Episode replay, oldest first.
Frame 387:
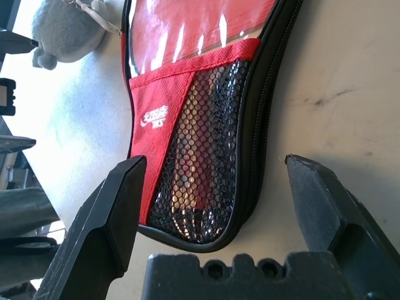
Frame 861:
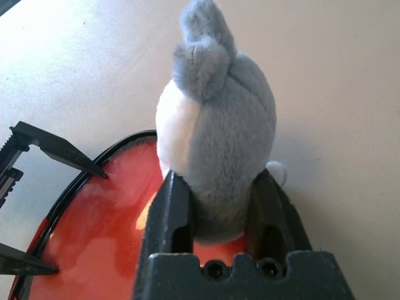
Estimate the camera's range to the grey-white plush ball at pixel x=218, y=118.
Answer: 9.2 cm
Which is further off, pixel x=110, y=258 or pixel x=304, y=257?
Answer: pixel x=110, y=258
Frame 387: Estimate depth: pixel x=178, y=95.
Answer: 17.3 cm
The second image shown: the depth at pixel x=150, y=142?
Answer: 21.5 cm
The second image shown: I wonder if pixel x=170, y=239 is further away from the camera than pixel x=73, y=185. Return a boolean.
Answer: false
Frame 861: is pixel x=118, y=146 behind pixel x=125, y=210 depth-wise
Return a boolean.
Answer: true
